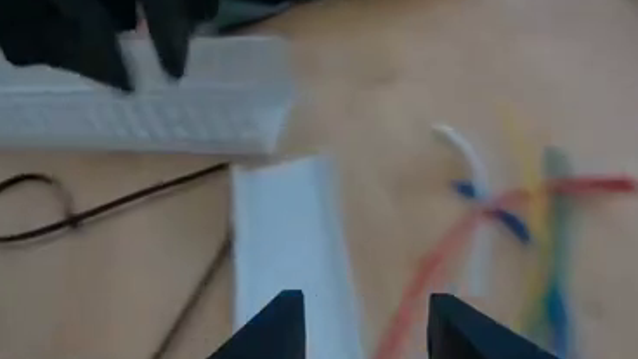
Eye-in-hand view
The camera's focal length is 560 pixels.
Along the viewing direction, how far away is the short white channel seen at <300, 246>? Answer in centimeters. Roughly 27.8 cm from the viewpoint.
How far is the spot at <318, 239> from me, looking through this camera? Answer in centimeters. 27.9 cm.
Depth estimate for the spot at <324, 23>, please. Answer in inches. Roughly 16.9 in from the viewpoint.
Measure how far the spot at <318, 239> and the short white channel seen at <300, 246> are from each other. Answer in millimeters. About 9 mm, straight-line.
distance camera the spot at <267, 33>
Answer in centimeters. Looks like 43.4 cm.
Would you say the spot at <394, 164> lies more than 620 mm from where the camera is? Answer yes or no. No
